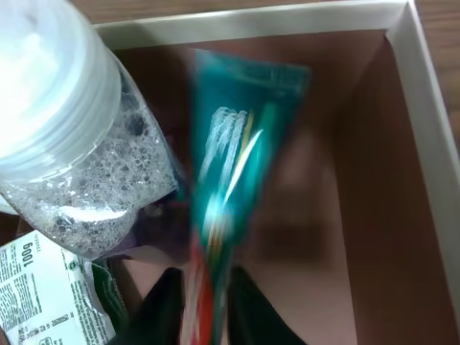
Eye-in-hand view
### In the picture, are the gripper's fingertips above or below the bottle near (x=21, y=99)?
Below.

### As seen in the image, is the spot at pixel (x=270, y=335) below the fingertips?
Yes.

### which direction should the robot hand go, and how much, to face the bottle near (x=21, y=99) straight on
1.2 in left; 2.3 in up.

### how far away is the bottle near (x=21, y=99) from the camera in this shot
2.2 in.

